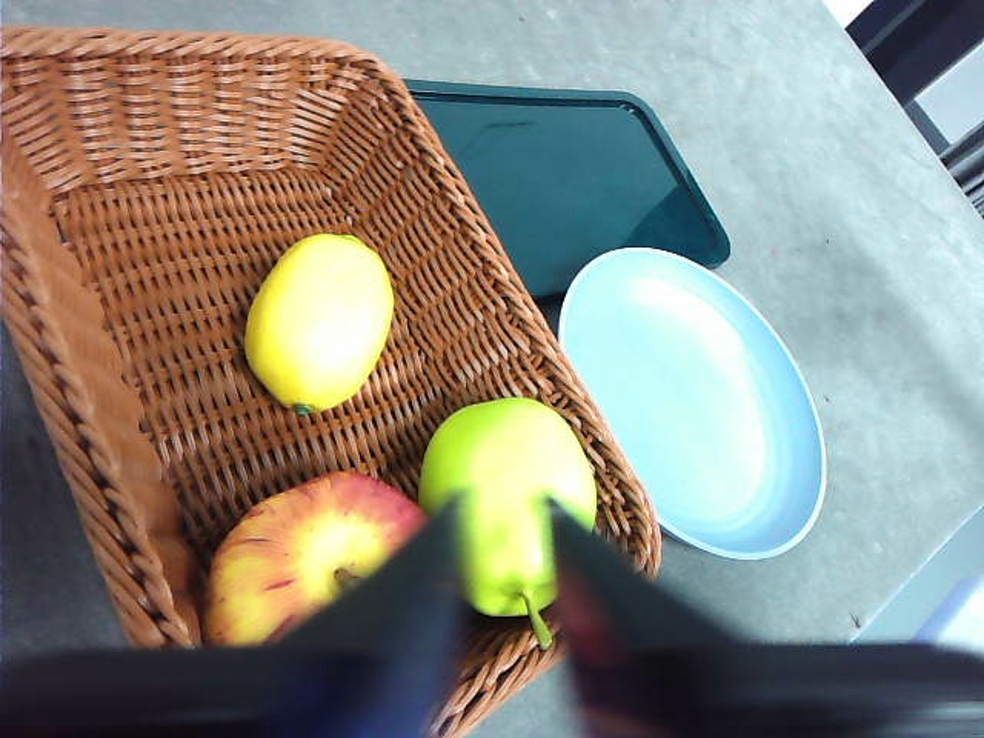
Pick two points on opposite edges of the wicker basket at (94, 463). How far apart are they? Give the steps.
Real span ≈ 19.1 cm
Opposite edges: (16, 349), (513, 271)
Apparent span = √((513 - 16)² + (349 - 271)²) = 503 px
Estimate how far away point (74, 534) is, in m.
0.248
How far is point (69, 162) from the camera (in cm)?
29.4
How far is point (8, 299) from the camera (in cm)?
21.9
